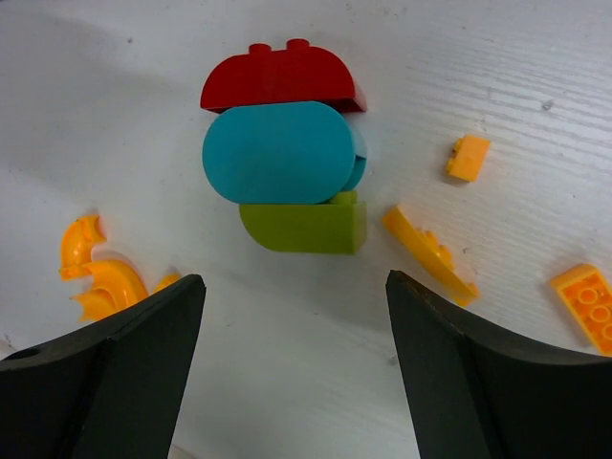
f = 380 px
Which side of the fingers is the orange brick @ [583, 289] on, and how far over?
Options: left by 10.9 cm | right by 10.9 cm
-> right by 10.9 cm
